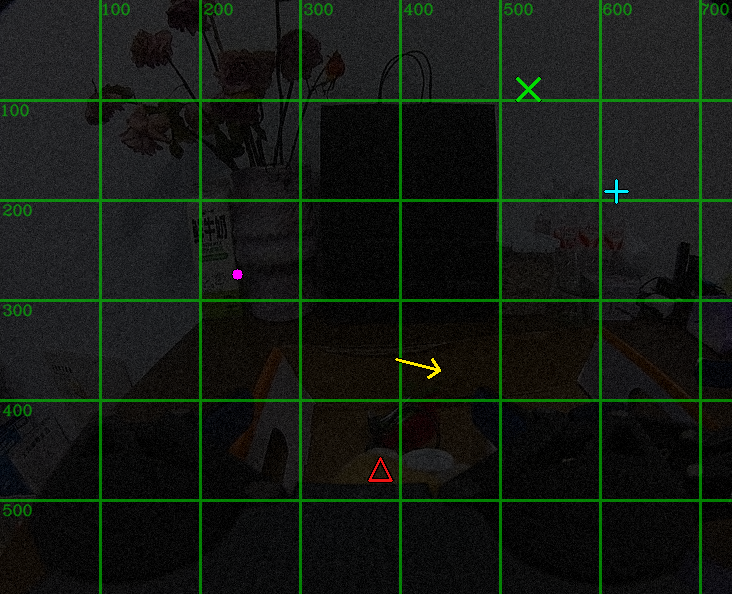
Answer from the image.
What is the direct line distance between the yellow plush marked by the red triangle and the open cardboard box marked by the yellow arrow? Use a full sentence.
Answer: The yellow plush marked by the red triangle and the open cardboard box marked by the yellow arrow are 149 mm apart.
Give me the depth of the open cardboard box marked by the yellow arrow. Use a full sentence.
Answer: The open cardboard box marked by the yellow arrow lies at roughly 305 mm from the camera.
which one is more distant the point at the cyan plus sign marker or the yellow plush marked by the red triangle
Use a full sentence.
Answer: Seen from the camera, of the point at the cyan plus sign marker and the yellow plush marked by the red triangle the further one is the point at the cyan plus sign marker.
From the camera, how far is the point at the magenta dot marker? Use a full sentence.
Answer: Measured from the camera, the point at the magenta dot marker is 531 mm away.
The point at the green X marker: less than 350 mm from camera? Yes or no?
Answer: no
